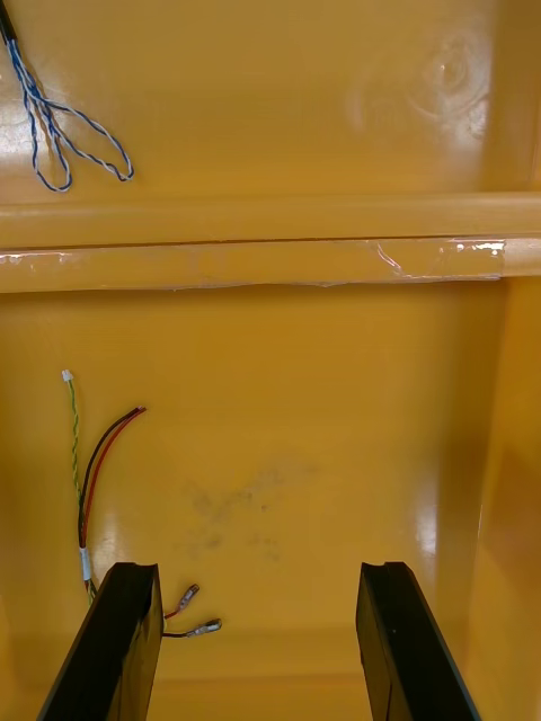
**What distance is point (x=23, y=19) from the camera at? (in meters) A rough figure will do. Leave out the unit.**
0.20

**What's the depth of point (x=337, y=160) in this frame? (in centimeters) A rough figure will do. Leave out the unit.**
22

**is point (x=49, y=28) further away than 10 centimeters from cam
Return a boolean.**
true

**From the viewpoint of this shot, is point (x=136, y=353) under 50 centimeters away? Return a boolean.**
true

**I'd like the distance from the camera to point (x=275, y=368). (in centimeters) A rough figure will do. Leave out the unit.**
24

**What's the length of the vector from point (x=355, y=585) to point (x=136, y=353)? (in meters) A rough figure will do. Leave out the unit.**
0.20

